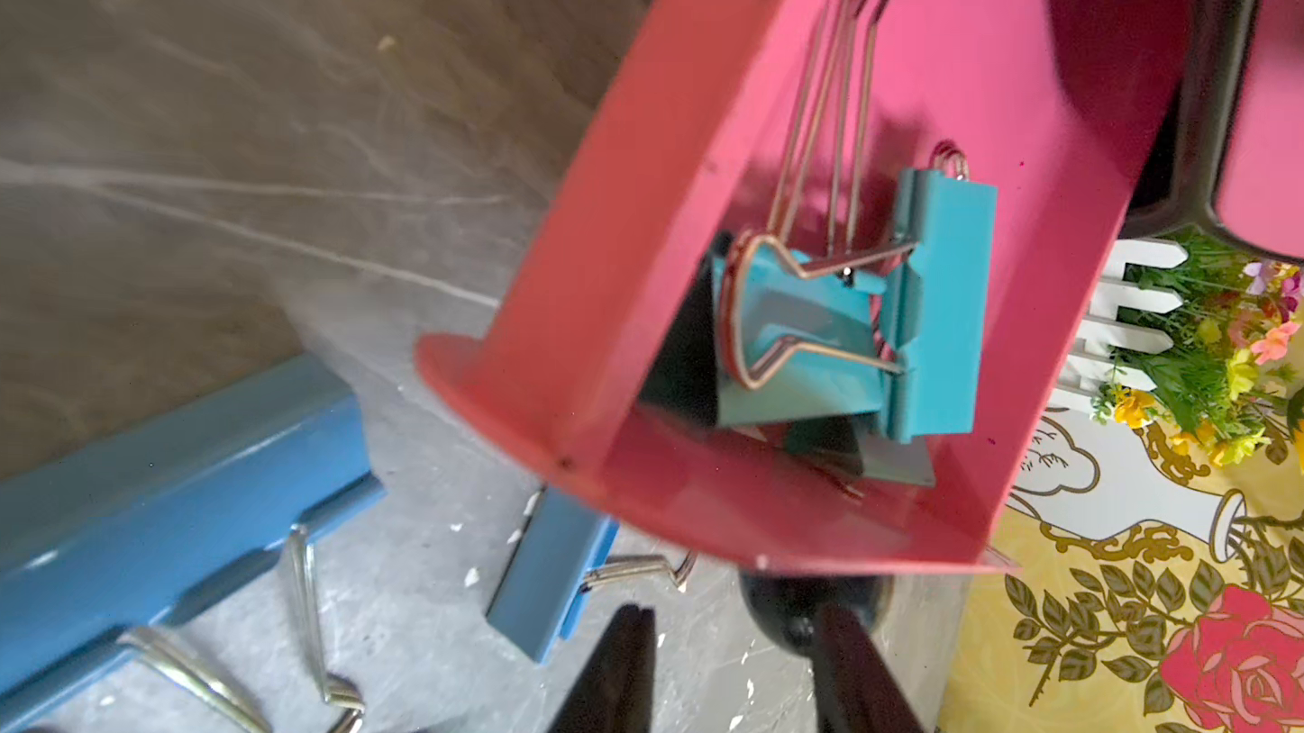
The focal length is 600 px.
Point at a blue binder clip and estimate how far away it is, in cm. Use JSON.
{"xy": [118, 538], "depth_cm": 8.2}
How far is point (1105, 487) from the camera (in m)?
0.632
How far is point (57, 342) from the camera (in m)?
0.086
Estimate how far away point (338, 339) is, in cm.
11.5
